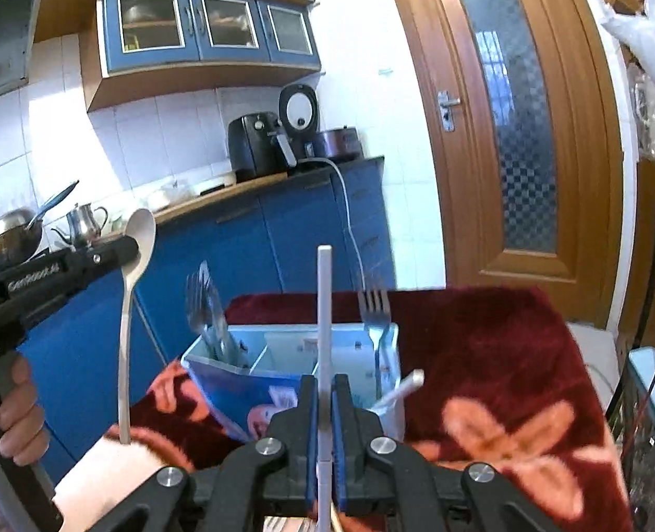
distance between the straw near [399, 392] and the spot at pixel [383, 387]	82 millimeters
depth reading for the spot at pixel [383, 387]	266 millimeters
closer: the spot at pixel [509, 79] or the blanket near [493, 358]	the blanket near [493, 358]
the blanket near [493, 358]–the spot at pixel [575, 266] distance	1182 millimeters
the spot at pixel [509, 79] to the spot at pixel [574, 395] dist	1270 millimeters
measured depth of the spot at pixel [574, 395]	233 millimeters
